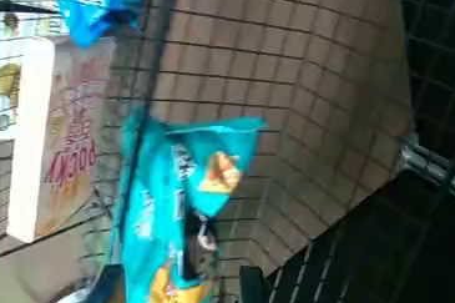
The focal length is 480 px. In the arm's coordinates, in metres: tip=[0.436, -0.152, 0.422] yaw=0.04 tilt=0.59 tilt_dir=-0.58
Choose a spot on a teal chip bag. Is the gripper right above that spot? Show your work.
Teal chip bag: at (191, 168)
Going straight down, the gripper lands at: (130, 206)
Error right in the image ≈ 0.022 m
Error up in the image ≈ 0.018 m
Image right, in the arm's axes = (cos(yaw), sin(yaw)) = (cos(0.04), sin(0.04)) = (0.999, 0.040)
Image up, in the arm's axes = (-sin(yaw), cos(yaw)) = (-0.040, 0.999)
Move = error right × image right + error up × image up = 0.022 × (0.999, 0.040) + 0.018 × (-0.040, 0.999) = (0.021, 0.019) m
New position = tip + move = (0.436, -0.152) + (0.021, 0.019) = (0.457, -0.133) m
Length of the move = √(0.021² + 0.019²) = 0.028 m
Lined up (within 0.02 m)? 0.028 ≥ 0.02, so no
